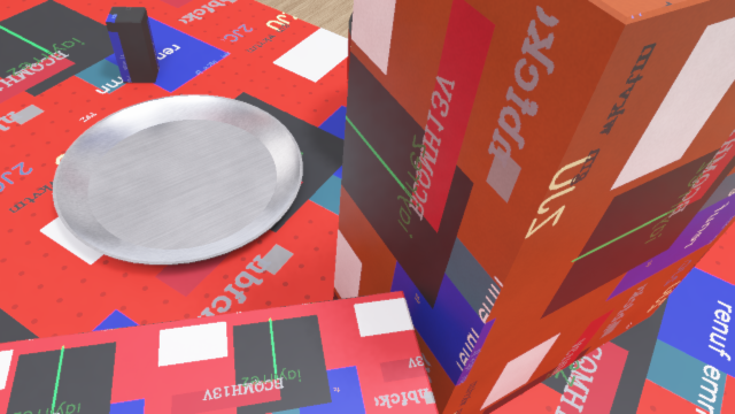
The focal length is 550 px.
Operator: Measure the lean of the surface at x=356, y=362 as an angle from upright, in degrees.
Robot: 90
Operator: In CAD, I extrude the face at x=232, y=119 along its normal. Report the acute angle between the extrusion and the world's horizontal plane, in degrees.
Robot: 64
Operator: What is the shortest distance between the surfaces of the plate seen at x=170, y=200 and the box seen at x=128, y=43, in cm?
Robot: 3.3
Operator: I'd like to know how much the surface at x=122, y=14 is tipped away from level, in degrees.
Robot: 0
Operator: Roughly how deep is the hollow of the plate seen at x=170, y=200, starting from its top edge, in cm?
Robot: 0.9
